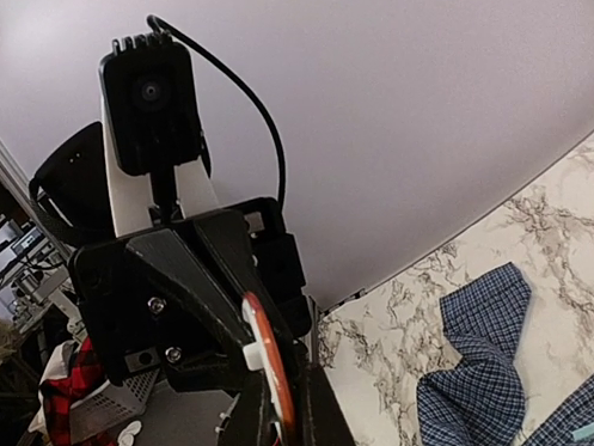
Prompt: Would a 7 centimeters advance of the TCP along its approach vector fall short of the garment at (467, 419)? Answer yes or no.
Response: yes

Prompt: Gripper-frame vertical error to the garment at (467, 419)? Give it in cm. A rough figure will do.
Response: down: 24 centimeters

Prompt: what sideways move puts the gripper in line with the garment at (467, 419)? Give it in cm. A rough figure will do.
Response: right: 18 centimeters

